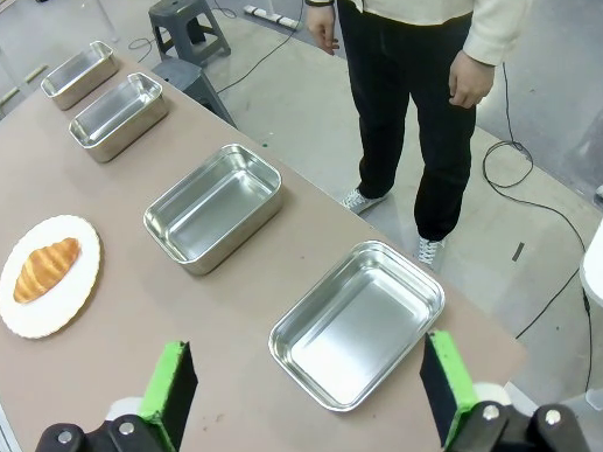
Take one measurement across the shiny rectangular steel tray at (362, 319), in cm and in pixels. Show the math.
Real size ≈ 18.8 cm
Opposite edges: (298, 383), (415, 266)
Apparent size = sqrt((415 - 298)^2 + (383 - 266)^2) = 165 px
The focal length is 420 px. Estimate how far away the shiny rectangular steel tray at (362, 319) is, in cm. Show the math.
Depth = focal length * real size / apparent size = 420 * 18.8 / 165 = 47.9 cm
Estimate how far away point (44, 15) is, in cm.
347.6
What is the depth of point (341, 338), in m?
0.494
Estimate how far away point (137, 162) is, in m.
0.719
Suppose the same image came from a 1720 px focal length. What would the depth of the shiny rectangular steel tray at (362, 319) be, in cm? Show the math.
Depth = focal length * real size / apparent size = 1720 * 18.8 / 165 = 196.0 cm
